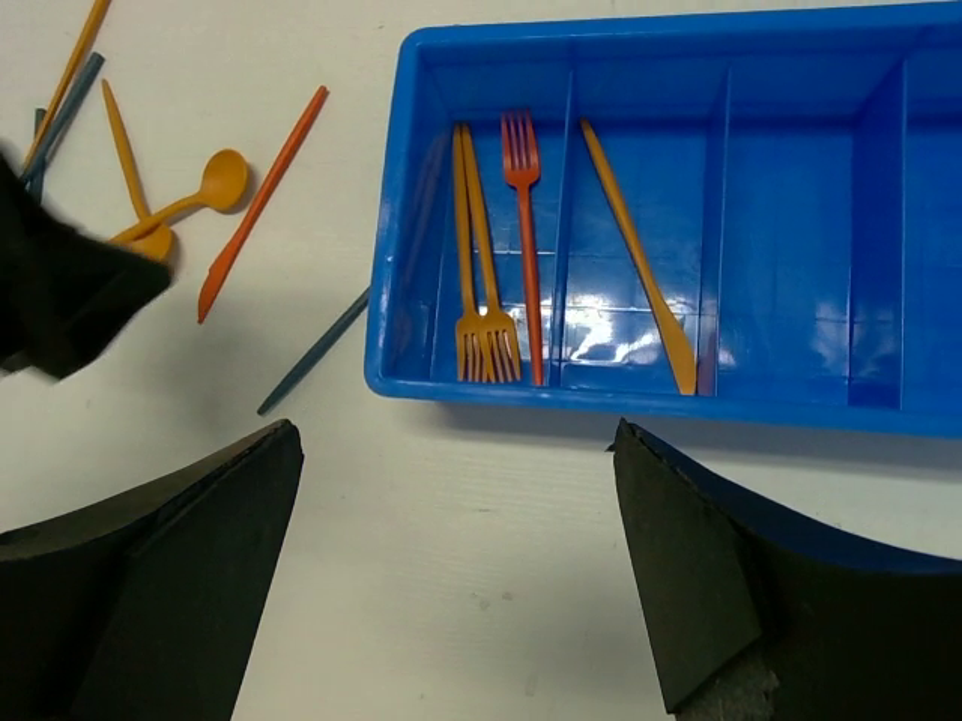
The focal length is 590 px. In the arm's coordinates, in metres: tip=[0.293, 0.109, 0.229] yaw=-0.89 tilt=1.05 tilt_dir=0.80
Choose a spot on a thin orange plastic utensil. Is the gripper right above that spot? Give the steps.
Thin orange plastic utensil: pixel (221, 266)
Going straight down, the gripper lands at: (544, 449)
Gap right in the picture ~ -0.227 m
Gap up in the picture ~ 0.127 m
Picture right, in the arm's axes = (cos(yaw), sin(yaw)) = (cos(-0.89), sin(-0.89)) = (0.629, -0.777)
Picture up, in the arm's axes = (-sin(yaw), cos(yaw)) = (0.777, 0.629)
Move = gap right * picture right + gap up * picture up = -0.227 * (0.629, -0.777) + 0.127 * (0.777, 0.629) = (-0.044, 0.256) m
New position = tip + move = (0.293, 0.109) + (-0.044, 0.256) = (0.249, 0.365) m
Distance to move = sqrt((-0.044)**2 + 0.256**2) = 0.260 m
Lined up (within 0.02 m)? 0.260 >= 0.02, so no
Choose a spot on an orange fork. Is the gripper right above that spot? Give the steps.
Orange fork: pixel (519, 146)
Going straight down, the gripper lands at: (544, 449)
Gap right in the picture ~ -0.013 m
Gap up in the picture ~ 0.191 m
Picture right, in the arm's axes = (cos(yaw), sin(yaw)) = (cos(-0.89), sin(-0.89)) = (0.629, -0.777)
Picture up, in the arm's axes = (-sin(yaw), cos(yaw)) = (0.777, 0.629)
Move = gap right * picture right + gap up * picture up = -0.013 * (0.629, -0.777) + 0.191 * (0.777, 0.629) = (0.140, 0.130) m
New position = tip + move = (0.293, 0.109) + (0.140, 0.130) = (0.433, 0.239) m
Distance to move = sqrt(0.140**2 + 0.130**2) = 0.191 m
Lined up (within 0.02 m)? 0.191 >= 0.02, so no
